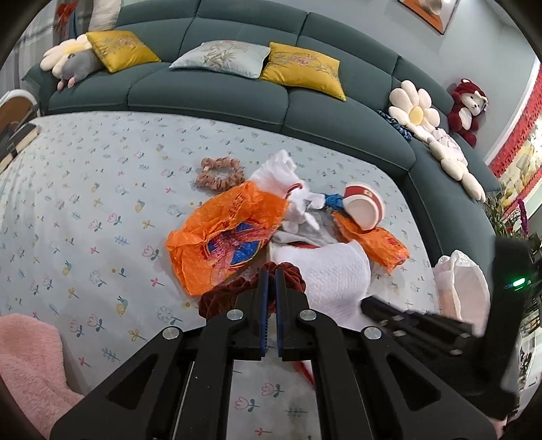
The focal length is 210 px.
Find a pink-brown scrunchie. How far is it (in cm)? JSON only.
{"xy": [219, 174], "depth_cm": 31.5}
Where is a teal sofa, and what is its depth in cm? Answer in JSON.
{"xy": [216, 91], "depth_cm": 68.8}
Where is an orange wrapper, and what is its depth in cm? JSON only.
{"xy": [383, 244], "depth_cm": 24.8}
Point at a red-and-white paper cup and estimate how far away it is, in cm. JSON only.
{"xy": [363, 207], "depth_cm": 27.1}
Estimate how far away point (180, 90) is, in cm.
66.0
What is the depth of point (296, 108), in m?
0.76
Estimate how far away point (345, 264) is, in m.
0.20
